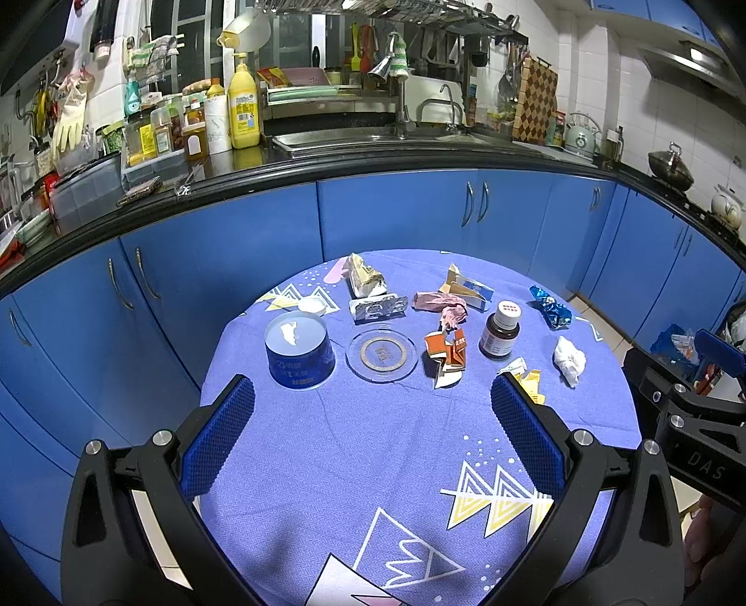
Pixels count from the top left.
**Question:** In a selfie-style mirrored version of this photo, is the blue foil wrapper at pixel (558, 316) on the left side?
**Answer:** yes

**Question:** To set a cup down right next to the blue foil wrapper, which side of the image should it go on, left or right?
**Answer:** right

